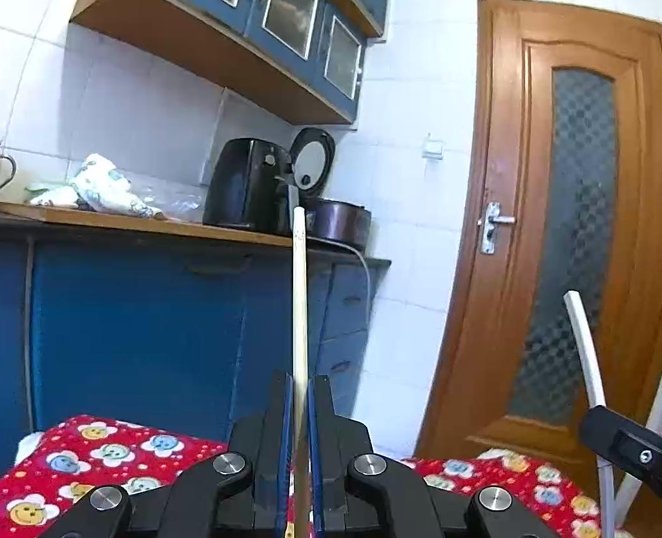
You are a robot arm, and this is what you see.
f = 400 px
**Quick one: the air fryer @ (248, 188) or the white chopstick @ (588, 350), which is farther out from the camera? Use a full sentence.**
Of the two, the white chopstick @ (588, 350) and the air fryer @ (248, 188), the farther is the air fryer.

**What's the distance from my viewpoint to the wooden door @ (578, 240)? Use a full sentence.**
The distance from the camera to the wooden door @ (578, 240) comes out to 118.3cm.

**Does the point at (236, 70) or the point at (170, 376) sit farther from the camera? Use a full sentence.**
Given the point at (236, 70) and the point at (170, 376), the farther one from the lens is the point at (236, 70).

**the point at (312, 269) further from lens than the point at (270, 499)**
Yes.

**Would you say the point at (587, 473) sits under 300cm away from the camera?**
Yes.

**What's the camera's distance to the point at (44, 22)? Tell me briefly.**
The point at (44, 22) lies at roughly 67.2cm from the camera.

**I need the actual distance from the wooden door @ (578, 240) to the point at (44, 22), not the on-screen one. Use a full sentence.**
A straight line from the wooden door @ (578, 240) to the point at (44, 22) would be 173.5cm long.

